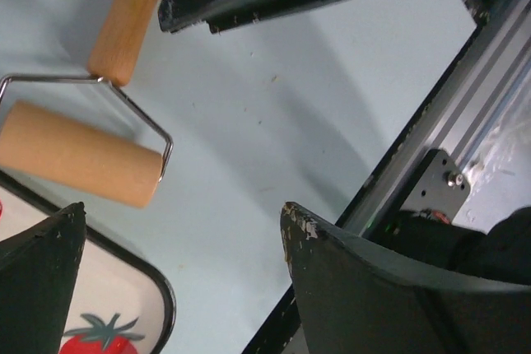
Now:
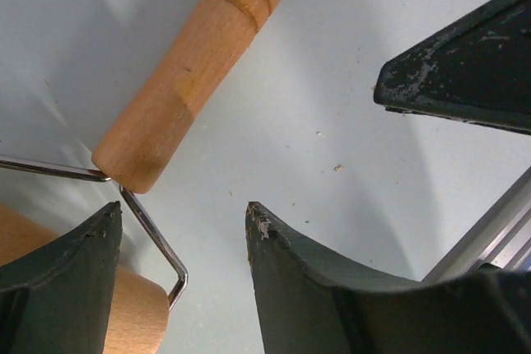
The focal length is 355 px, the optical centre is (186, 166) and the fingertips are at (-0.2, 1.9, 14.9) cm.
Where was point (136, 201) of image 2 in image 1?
[123, 93]
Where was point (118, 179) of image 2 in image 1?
[106, 78]
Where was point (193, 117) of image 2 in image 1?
[145, 26]
